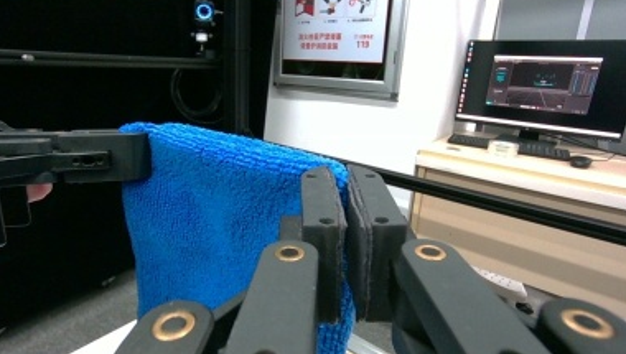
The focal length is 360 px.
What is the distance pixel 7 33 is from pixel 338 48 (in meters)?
1.090

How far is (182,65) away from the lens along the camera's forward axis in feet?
4.407

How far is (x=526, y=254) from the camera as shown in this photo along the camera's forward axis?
49.84 inches

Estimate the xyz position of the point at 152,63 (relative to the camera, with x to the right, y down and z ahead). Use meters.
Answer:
(-0.572, -0.405, 1.254)

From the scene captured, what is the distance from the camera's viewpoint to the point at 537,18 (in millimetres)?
1587

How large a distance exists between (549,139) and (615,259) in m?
0.615

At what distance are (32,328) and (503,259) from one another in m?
1.810

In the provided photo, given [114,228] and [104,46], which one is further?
[114,228]

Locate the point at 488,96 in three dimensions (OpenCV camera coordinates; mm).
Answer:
(764, -352, 1566)

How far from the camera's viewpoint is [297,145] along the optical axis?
1.716 m

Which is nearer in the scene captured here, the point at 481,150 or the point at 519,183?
the point at 519,183

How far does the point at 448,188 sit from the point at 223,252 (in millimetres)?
967

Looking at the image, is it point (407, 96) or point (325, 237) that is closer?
point (325, 237)

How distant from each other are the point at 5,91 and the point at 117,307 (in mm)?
955

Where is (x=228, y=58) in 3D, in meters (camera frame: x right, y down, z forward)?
(-0.345, -0.482, 1.440)

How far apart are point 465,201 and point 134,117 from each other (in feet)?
3.898

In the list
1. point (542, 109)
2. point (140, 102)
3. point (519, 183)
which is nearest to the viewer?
point (519, 183)

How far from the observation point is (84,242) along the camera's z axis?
1466 mm

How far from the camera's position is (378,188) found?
3.93 inches

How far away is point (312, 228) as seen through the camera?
3.05 inches

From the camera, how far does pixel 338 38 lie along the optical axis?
1459 mm

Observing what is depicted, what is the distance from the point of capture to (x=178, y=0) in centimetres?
135.2

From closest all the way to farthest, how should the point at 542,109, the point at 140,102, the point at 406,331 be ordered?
the point at 406,331 → the point at 140,102 → the point at 542,109
